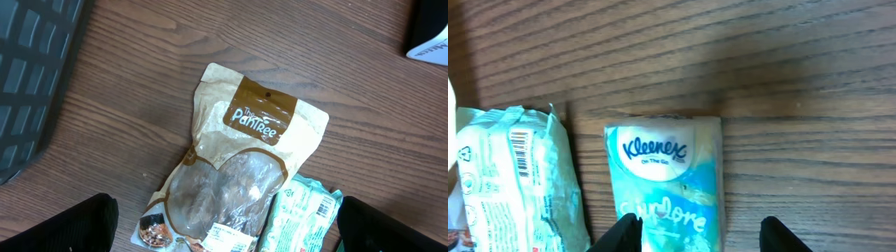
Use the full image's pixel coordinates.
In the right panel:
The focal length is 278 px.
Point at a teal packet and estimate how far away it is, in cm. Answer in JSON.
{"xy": [515, 188], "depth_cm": 15.1}
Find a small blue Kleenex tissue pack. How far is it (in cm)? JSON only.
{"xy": [666, 188], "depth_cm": 12.5}
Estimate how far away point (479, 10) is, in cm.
15.8
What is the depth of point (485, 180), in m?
0.158
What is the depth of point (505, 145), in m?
0.148
